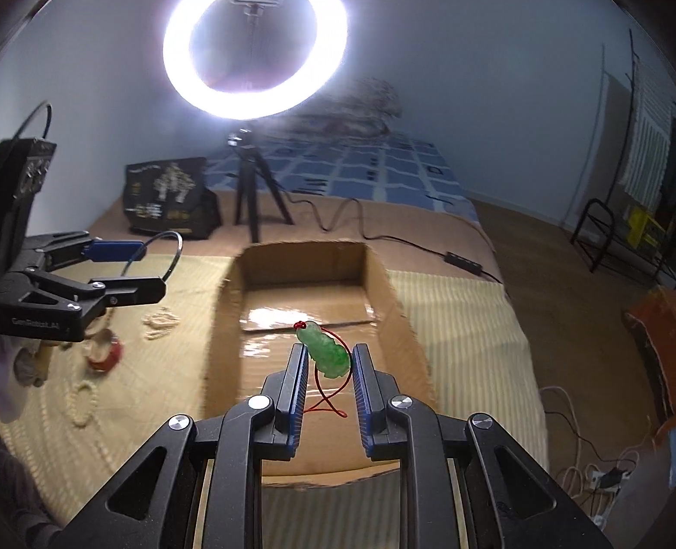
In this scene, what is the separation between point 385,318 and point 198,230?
364mm

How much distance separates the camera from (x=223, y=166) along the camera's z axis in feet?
2.704

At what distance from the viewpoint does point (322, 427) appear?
211 millimetres

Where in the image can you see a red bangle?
(104,352)

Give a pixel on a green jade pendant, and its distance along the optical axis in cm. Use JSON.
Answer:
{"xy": [327, 351], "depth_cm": 11.9}

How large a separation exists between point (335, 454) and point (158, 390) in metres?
0.197

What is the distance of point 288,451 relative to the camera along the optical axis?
63mm

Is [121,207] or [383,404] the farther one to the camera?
[121,207]

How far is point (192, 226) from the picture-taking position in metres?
0.426

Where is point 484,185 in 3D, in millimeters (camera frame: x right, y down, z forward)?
(952, -583, 1468)

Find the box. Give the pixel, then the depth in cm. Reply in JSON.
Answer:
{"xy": [225, 342], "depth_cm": 23.6}

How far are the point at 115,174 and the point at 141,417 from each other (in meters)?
0.727

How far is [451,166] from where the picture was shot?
1.455 m

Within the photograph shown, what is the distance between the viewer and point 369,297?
328mm

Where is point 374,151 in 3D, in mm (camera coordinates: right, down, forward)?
(154, -508, 1006)

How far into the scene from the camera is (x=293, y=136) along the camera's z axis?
1054 mm

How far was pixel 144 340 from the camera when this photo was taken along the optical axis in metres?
0.264

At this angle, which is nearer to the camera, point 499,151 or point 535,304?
point 535,304

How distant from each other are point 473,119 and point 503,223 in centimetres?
64.4

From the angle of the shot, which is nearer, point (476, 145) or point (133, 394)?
point (133, 394)

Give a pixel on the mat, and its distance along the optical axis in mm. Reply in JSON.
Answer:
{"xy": [461, 333], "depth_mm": 299}
